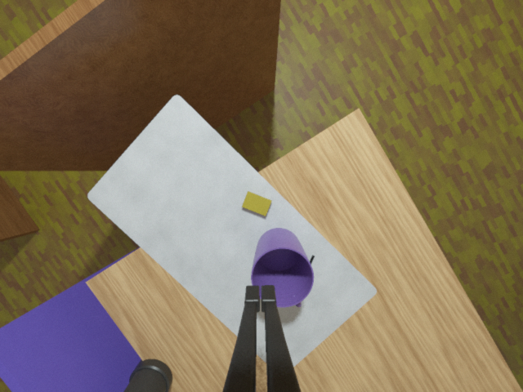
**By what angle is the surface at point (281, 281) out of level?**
around 89 deg

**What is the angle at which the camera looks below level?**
around 84 deg

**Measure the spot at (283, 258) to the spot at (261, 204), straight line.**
around 12.2 cm

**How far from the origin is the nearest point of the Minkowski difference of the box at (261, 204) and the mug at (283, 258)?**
around 3.0 cm

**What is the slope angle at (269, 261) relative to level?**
around 1 deg

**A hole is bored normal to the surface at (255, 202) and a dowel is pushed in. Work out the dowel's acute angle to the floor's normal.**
around 0 deg

